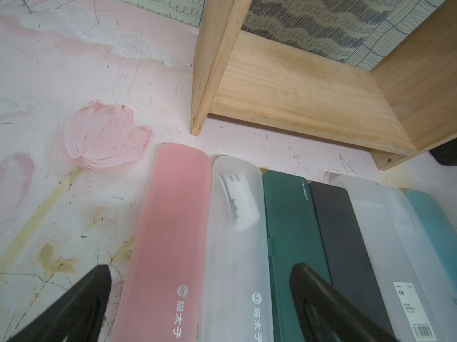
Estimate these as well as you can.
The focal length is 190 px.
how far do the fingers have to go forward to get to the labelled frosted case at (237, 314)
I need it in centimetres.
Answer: 5.6
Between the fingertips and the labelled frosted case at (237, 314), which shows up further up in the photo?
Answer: the fingertips
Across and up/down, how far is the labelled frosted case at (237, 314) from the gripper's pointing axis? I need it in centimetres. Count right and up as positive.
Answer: [+4.0, -14.1]
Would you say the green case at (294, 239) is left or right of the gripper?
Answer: right
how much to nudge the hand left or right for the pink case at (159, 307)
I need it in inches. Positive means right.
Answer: -1.5
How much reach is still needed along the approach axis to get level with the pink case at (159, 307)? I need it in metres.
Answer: 0.044
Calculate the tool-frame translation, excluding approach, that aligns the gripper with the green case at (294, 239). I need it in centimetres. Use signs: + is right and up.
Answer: [+12.1, -10.2]
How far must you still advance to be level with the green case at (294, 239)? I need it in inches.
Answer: 4.7
